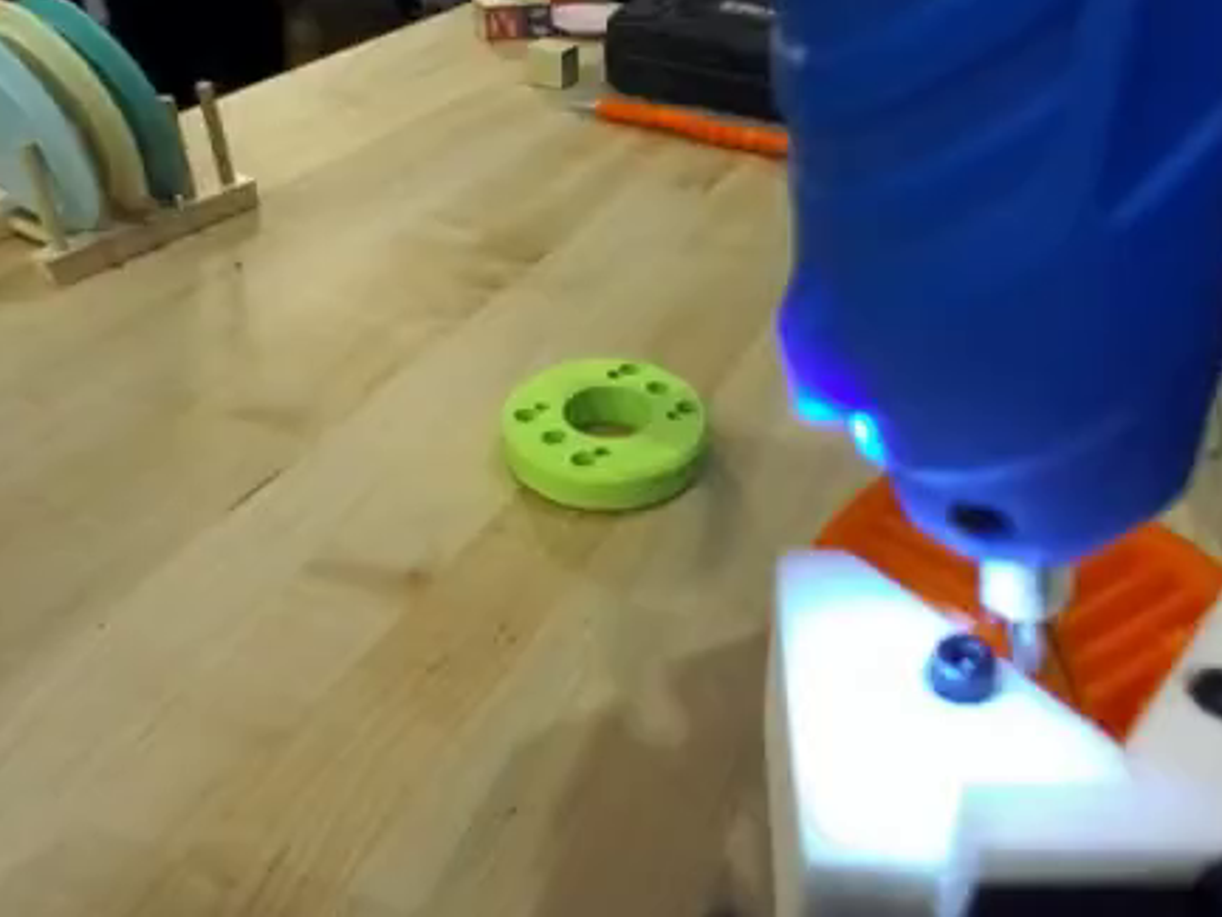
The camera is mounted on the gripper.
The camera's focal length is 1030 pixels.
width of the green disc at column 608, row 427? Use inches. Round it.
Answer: Close to 3 in.
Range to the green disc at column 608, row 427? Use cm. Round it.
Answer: It's roughly 46 cm from the lens.
